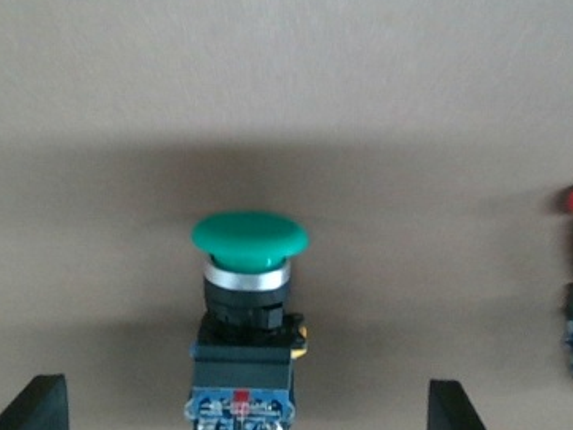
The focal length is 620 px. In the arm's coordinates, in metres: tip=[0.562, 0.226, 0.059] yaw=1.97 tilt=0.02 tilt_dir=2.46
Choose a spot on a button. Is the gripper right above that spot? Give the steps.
Button: pixel (246, 330)
Where the gripper would land: (258, 338)
Offset right in the picture ≈ -0.004 m
Offset up in the picture ≈ 0.002 m
Picture right, in the arm's axes = (cos(yaw), sin(yaw)) = (cos(1.97), sin(1.97)) = (-0.389, 0.921)
Picture up, in the arm's axes = (-sin(yaw), cos(yaw)) = (-0.921, -0.389)
Move = offset right × picture right + offset up × picture up = -0.004 × (-0.389, 0.921) + 0.002 × (-0.921, -0.389) = (0.000, -0.004) m
Target = tip + move = (0.562, 0.226) + (0.000, -0.004) = (0.562, 0.222) m
Distance to move = √(0.000² + (-0.004)²) = 0.004 m
Lined up (within 0.02 m)? 0.004 < 0.02, so yes
